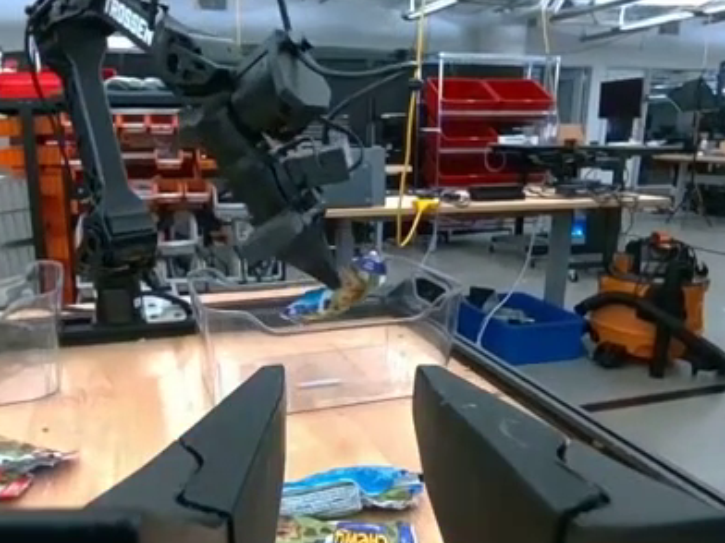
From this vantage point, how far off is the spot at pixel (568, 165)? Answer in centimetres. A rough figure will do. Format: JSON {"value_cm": 360}
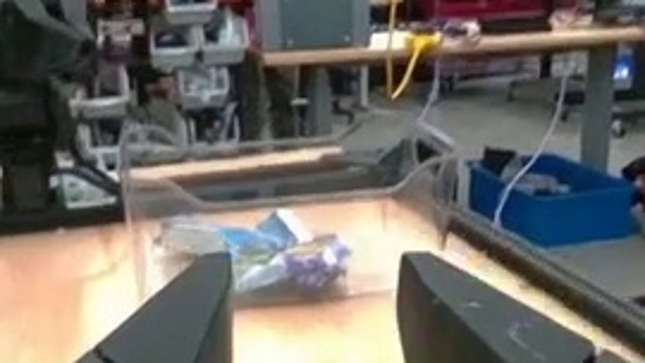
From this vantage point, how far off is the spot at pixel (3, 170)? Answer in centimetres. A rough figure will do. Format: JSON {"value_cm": 71}
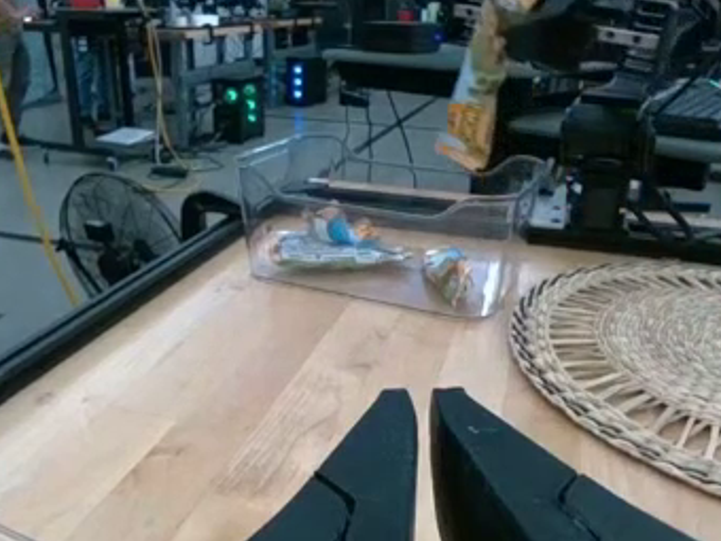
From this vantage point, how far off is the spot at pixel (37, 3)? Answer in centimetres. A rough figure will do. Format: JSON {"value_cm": 393}
